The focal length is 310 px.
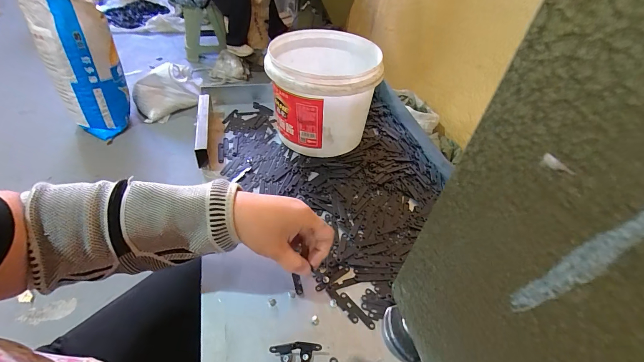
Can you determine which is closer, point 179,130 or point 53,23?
point 53,23

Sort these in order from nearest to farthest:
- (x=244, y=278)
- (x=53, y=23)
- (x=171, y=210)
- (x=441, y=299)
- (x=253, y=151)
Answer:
(x=441, y=299)
(x=171, y=210)
(x=244, y=278)
(x=253, y=151)
(x=53, y=23)

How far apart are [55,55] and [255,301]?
1737 millimetres

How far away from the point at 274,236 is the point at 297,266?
4.1cm

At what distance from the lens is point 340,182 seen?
511 mm

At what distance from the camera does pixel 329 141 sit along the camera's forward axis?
0.530 meters

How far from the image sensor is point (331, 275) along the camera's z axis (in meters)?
0.390

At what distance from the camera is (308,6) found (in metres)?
2.274

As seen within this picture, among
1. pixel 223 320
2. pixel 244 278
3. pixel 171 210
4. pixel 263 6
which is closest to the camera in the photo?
pixel 171 210

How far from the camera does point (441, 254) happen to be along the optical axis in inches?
3.66

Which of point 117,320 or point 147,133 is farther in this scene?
point 147,133

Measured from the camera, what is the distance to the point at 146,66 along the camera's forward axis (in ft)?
7.722

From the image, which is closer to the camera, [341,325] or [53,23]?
[341,325]

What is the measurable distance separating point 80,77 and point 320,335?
1.758 meters

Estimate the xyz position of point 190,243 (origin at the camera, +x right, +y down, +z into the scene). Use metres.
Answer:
(-0.134, 0.063, 0.317)

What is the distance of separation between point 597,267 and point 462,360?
53 mm

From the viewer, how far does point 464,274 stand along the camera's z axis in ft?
0.275

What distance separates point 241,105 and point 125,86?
144.2 centimetres

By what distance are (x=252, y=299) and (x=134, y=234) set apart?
145 mm

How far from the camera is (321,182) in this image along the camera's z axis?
50.4cm

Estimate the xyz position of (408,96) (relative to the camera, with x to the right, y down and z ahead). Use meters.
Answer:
(0.469, -0.454, 1.684)

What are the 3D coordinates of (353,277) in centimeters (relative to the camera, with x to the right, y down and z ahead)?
(4.0, 12.1, 39.3)

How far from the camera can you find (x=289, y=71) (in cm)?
44.9
